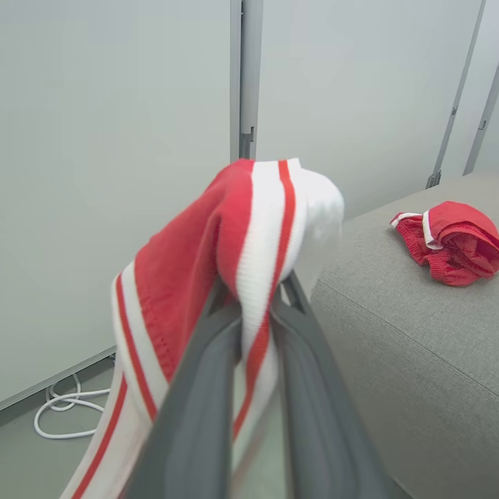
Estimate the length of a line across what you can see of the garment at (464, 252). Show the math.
Physical span ≈ 13.8 cm
Edge pixels: (426, 211), (487, 278)
Span in pixels = sqrt((487 - 426)^2 + (278 - 211)^2) = 91 px
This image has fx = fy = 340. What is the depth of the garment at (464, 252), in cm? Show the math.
Depth = focal length * physical span / span in pixels = 340 * 13.8 / 91 = 51.6 cm
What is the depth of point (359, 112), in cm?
98.6
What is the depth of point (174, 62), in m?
0.587
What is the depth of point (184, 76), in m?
0.611
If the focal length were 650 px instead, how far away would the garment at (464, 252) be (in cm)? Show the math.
Depth = focal length * physical span / span in pixels = 650 * 13.8 / 91 = 98.6 cm
